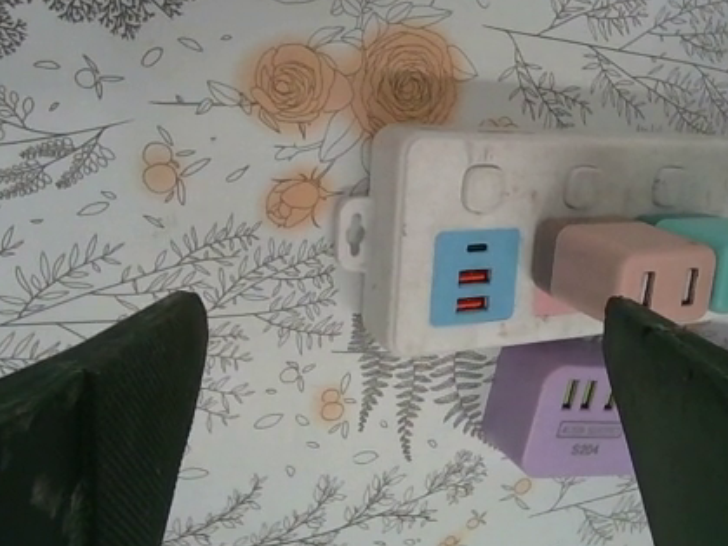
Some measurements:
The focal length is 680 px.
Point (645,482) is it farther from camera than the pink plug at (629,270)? No.
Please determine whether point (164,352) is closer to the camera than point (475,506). Yes.
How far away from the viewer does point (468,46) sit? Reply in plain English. I'd say 24.3 centimetres.
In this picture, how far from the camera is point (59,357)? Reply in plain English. 11.0 centimetres from the camera.
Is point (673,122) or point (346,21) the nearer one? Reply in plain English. Pretty sure it's point (346,21).
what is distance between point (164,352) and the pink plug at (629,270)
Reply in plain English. 13.9 centimetres
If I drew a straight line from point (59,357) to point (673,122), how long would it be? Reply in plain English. Close to 26.6 centimetres.
